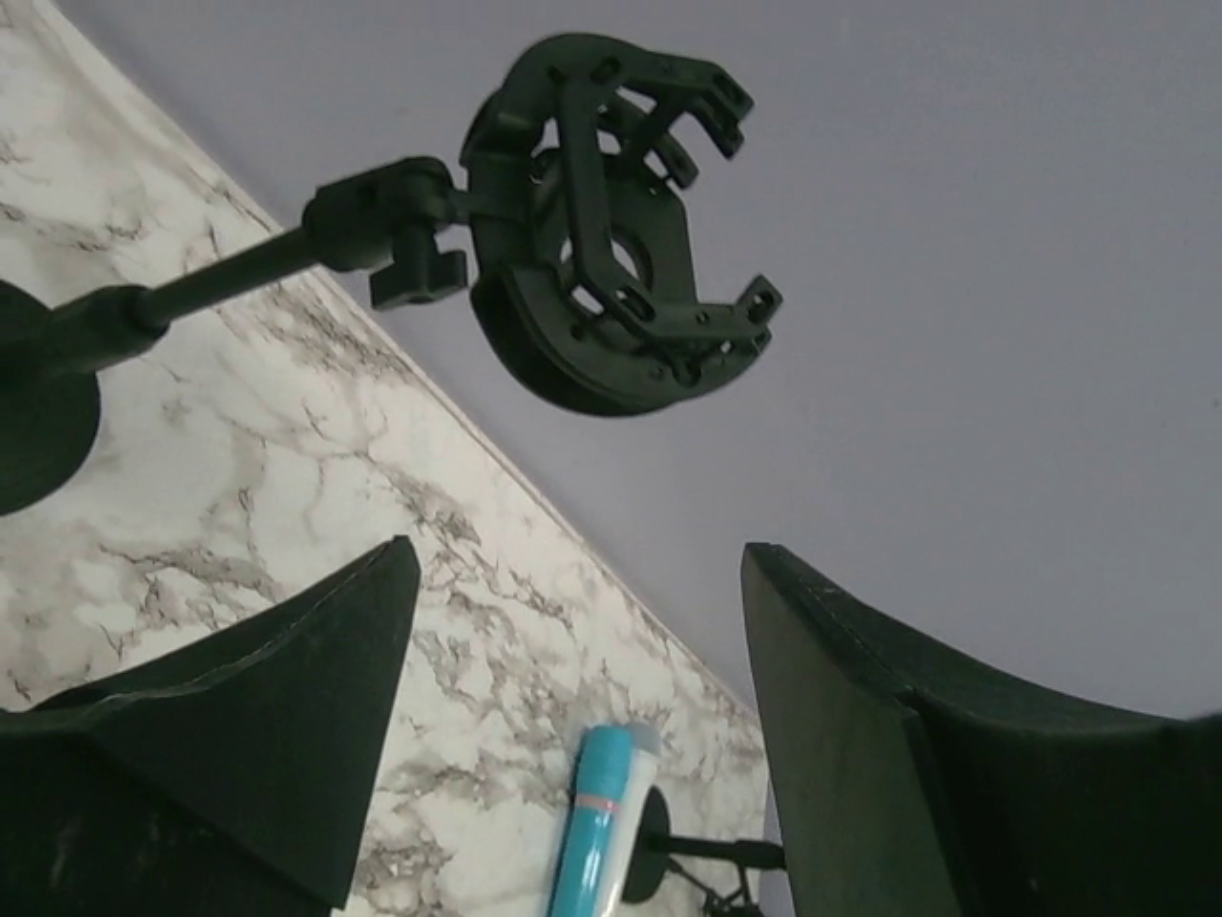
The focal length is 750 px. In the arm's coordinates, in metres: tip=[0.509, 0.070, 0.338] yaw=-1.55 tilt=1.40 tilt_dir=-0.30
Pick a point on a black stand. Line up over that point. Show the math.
Black stand: at (545, 211)
Spot straight below the gripper: left of the image
Error right in the image ≈ 0.004 m
Error up in the image ≈ 0.093 m
Image right, in the arm's axes = (cos(yaw), sin(yaw)) = (cos(-1.55), sin(-1.55)) = (0.021, -1.000)
Image up, in the arm's axes = (-sin(yaw), cos(yaw)) = (1.000, 0.021)
Move = error right * image right + error up * image up = 0.004 * (0.021, -1.000) + 0.093 * (1.000, 0.021) = (0.093, -0.002) m
Target = tip + move = (0.509, 0.070) + (0.093, -0.002) = (0.602, 0.068) m
Length of the move = sqrt(0.093^2 + (-0.002)^2) = 0.093 m
Lined up to begin with (within 0.02 m)? 0.093 >= 0.02, so no
